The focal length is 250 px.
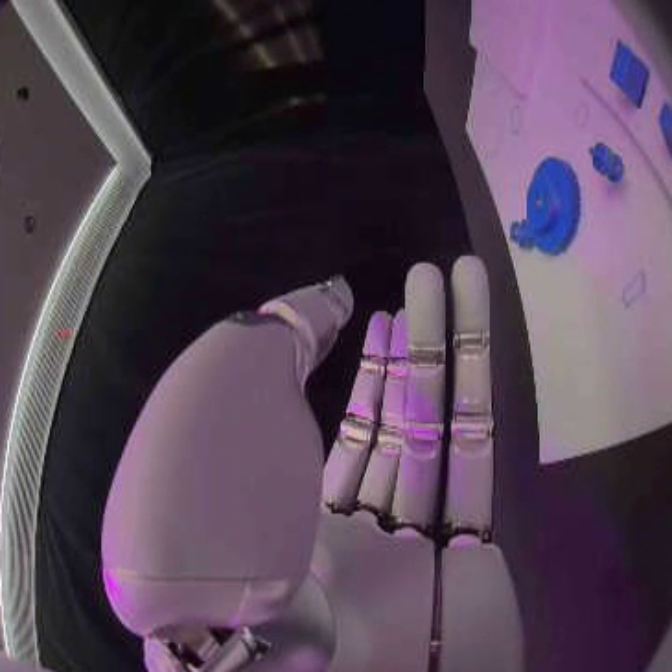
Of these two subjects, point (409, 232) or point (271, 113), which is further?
point (271, 113)

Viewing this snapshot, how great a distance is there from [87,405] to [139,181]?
1147 mm

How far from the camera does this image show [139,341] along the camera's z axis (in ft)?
2.363

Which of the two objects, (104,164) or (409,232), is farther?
(104,164)

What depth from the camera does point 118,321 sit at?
0.779 m

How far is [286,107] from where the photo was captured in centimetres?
106.4

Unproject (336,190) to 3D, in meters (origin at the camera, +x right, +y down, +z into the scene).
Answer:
(0.008, -0.390, 0.792)

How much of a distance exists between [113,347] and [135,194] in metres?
0.893

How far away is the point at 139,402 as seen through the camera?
63.2 cm

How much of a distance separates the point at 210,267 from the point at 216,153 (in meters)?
0.653

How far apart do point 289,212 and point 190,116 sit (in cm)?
102.9

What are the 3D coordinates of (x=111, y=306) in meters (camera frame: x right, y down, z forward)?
(-0.993, -0.134, 0.824)

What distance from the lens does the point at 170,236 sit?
0.889 metres

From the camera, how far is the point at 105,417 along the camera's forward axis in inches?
25.08

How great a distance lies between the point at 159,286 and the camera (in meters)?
0.795

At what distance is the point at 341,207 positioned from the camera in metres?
0.761

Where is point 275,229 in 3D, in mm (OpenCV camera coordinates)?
(-192, -283, 777)

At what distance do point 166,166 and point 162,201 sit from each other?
1.112 feet

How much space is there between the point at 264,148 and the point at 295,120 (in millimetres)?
192

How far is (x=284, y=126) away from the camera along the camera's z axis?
100.7 cm

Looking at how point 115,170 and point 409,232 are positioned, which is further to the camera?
point 115,170
